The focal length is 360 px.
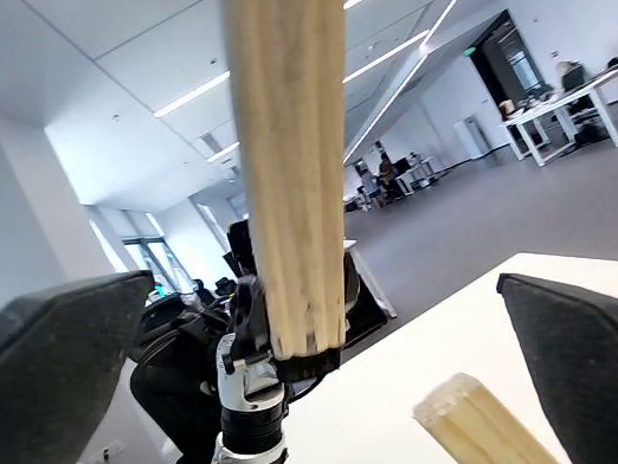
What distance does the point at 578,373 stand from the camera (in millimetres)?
63

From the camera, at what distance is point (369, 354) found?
2.542 feet

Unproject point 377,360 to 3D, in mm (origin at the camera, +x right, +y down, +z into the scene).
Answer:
(144, 272, 734)

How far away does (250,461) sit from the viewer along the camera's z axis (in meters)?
0.345

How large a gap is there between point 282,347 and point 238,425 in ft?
0.755

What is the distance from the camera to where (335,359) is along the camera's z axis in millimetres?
177

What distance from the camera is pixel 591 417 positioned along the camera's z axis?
0.059 metres

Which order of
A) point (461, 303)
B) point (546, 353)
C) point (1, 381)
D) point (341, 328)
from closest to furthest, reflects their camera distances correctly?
point (1, 381), point (546, 353), point (341, 328), point (461, 303)

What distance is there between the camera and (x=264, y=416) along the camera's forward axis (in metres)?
0.341

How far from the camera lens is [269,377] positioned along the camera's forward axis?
1.040 feet

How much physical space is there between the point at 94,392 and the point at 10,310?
2.3 cm

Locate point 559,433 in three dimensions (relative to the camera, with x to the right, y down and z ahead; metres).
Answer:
(0.052, 0.042, 0.069)

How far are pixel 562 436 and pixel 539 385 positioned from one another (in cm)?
1.1

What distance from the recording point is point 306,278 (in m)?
0.155

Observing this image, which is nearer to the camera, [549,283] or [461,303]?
[549,283]

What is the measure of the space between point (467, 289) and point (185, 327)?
778 millimetres

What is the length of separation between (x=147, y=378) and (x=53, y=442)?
3.368ft

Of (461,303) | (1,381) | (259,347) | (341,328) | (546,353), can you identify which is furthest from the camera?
(461,303)

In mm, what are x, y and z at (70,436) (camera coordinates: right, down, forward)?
(-43, 37, 65)

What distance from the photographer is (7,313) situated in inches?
2.44

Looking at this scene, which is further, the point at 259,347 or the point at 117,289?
the point at 259,347
